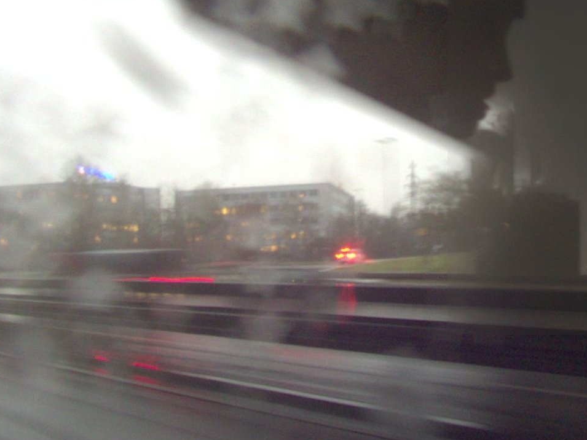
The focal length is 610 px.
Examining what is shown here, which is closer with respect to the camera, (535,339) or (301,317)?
(535,339)

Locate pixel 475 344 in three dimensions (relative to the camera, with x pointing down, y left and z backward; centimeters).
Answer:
(117, -176, -588)

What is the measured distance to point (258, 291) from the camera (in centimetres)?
814

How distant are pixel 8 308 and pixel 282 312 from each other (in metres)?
7.02

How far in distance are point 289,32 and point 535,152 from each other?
20.2 meters

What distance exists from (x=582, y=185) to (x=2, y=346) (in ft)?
80.5

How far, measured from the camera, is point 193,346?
37.9 feet

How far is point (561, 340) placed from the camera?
17.8ft

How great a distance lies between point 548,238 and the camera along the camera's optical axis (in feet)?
63.9

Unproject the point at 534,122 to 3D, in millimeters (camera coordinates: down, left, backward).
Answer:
(-2778, -7129, -18279)

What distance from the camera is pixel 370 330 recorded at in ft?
21.7

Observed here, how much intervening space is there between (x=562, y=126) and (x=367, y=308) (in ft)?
54.7

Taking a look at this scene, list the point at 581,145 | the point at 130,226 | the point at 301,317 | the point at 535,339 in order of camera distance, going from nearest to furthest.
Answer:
the point at 535,339 < the point at 301,317 < the point at 581,145 < the point at 130,226

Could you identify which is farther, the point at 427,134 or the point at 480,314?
the point at 427,134

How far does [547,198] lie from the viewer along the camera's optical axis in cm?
1954

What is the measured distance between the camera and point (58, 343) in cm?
1156

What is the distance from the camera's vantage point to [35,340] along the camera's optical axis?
1207 centimetres

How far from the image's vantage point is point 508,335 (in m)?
5.86

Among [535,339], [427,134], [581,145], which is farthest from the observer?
[581,145]

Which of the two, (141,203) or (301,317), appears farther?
(141,203)

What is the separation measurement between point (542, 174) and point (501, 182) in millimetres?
1301

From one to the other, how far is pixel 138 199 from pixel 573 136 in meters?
63.0

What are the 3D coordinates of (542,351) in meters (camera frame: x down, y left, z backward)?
(1.15, -2.23, -5.43)
